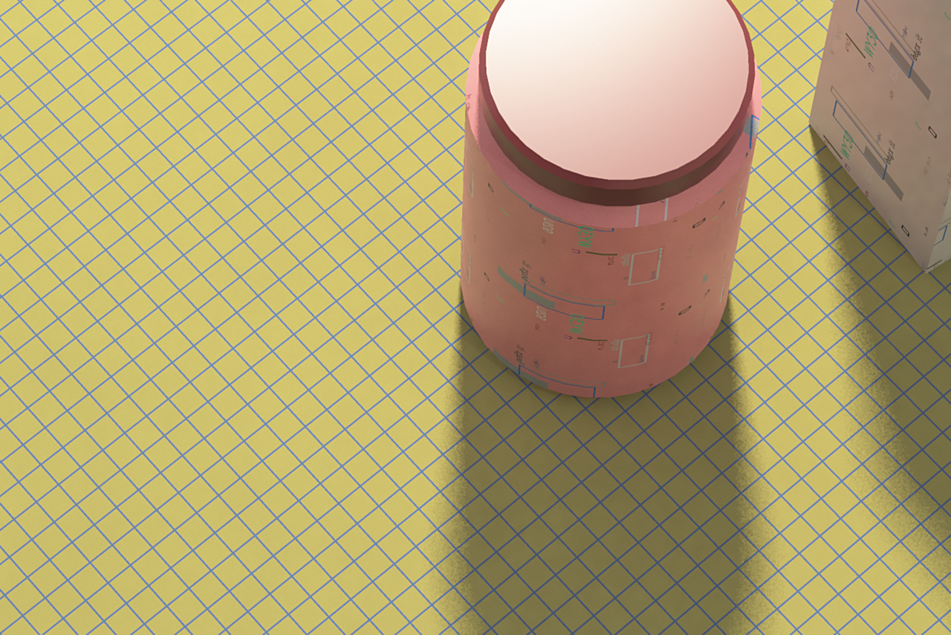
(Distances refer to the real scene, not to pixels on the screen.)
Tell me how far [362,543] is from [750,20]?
0.22 meters

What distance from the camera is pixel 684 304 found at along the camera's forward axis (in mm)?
1162

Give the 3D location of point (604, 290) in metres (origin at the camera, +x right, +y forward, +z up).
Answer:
(0.038, 1.135, 0.008)

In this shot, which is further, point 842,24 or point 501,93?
point 842,24

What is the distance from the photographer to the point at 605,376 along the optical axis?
1.19 meters

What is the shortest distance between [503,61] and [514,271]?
0.08m

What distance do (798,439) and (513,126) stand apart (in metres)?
0.18

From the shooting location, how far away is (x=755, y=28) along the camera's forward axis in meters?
1.27

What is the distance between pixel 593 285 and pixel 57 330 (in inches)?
7.42

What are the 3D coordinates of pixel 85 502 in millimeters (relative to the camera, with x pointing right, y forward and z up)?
(-120, 1198, -57)

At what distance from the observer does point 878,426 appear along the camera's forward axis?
1213 millimetres

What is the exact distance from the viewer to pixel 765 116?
1.26 metres

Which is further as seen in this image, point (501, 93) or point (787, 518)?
point (787, 518)

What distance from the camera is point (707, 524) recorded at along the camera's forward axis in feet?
3.93

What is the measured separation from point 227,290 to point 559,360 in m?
0.11

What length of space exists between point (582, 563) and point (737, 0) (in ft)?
0.67

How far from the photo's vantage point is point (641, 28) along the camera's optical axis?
110.0 cm

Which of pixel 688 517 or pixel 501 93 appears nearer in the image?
pixel 501 93

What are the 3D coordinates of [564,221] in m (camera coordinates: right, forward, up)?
(0.025, 1.098, 0.027)

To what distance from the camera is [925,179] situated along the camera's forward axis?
3.910 feet

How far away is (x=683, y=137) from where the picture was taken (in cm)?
108.6
